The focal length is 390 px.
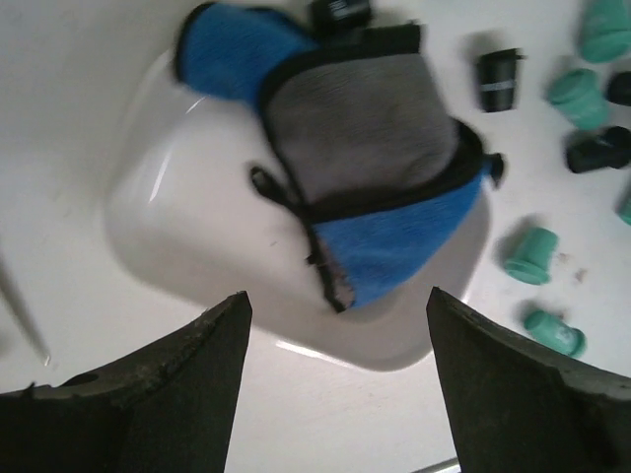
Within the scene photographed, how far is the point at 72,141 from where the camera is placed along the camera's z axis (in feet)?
0.908

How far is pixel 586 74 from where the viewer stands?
0.972 feet

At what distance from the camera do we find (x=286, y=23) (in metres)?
0.275

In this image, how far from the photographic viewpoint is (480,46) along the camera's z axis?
30.8 cm

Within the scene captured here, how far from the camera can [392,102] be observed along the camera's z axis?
0.229 m

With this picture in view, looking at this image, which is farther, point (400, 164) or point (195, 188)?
point (195, 188)

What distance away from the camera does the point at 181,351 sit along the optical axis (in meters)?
0.087

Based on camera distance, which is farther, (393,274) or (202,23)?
(393,274)

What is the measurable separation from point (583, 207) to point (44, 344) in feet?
1.528

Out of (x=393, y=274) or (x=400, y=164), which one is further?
(x=393, y=274)

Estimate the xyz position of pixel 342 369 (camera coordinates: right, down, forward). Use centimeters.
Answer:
(2.3, 11.4, 33.4)

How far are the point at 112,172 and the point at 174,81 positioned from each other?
0.093 m

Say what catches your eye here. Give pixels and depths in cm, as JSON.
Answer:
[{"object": "table", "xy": [325, 425], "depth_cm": 34.0}, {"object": "coffee capsules", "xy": [532, 256], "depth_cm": 31.4}, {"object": "storage basket", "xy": [148, 197], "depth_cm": 28.7}]

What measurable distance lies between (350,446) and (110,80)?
1.174 ft

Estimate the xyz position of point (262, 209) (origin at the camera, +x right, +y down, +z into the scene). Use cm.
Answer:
(-4.1, -2.2, 30.2)

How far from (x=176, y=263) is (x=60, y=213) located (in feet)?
0.299

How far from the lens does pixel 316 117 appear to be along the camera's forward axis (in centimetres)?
23.0

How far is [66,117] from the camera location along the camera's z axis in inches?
10.78
